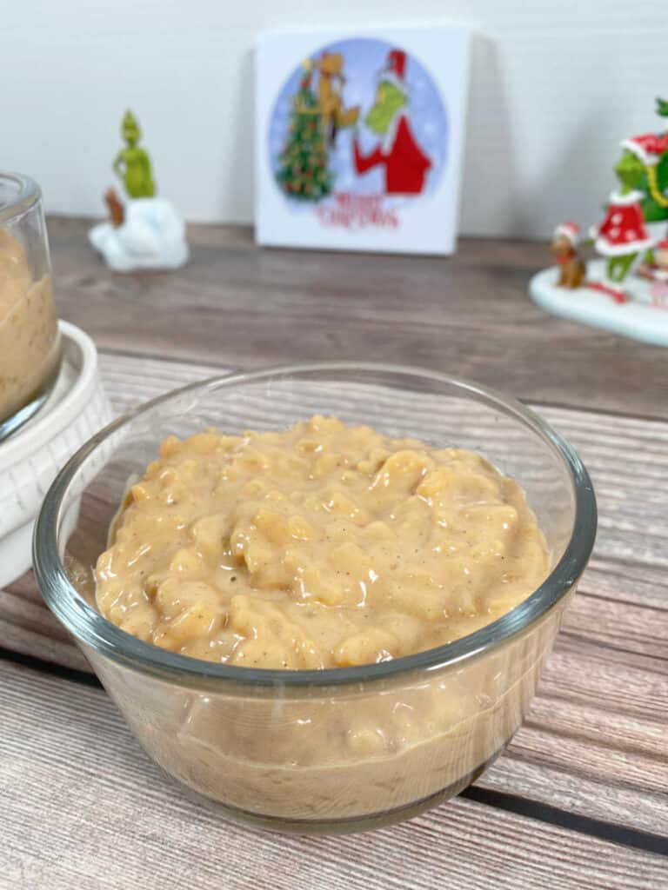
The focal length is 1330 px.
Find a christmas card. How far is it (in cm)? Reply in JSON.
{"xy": [361, 137], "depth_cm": 56.4}
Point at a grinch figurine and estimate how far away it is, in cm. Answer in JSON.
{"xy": [138, 214], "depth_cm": 56.3}
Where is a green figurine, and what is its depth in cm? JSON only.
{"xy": [134, 161], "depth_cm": 56.4}
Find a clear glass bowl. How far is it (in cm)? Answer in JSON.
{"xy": [350, 705], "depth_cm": 29.9}
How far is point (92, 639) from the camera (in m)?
0.31
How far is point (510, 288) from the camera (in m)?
0.53
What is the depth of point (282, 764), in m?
0.30
